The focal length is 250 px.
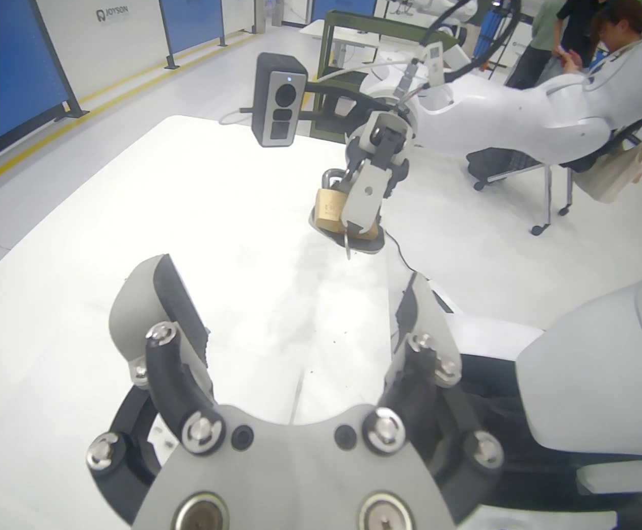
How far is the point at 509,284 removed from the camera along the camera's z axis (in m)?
1.31

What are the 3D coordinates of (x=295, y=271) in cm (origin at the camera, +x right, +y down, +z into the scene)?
(-4.0, 1.0, 37.9)

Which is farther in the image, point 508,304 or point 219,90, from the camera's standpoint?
point 219,90

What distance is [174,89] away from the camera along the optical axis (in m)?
2.23

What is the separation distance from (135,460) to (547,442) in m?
0.47

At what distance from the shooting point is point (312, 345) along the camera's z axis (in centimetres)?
31.2

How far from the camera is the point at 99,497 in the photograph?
179 millimetres

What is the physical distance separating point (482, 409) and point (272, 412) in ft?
2.06

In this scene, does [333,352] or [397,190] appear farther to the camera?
[397,190]

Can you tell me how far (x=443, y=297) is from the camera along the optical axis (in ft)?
3.51

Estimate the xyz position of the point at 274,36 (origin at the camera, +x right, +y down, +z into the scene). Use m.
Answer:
(-0.816, -4.132, 4.155)

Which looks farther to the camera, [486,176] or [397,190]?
[486,176]

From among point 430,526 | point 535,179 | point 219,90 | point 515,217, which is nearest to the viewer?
point 430,526

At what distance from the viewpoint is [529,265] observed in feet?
4.71

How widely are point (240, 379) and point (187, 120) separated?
67.4 cm

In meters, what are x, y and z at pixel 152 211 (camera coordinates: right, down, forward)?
(-0.297, -0.095, 0.402)

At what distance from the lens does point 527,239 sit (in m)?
1.58

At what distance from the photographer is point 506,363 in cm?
61.6

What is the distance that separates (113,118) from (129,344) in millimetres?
2604

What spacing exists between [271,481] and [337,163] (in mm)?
620

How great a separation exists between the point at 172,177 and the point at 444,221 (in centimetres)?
152.8

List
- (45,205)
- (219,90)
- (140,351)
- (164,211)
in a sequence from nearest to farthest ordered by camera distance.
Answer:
(140,351) < (164,211) < (45,205) < (219,90)

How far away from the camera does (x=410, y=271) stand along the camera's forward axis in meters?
1.26
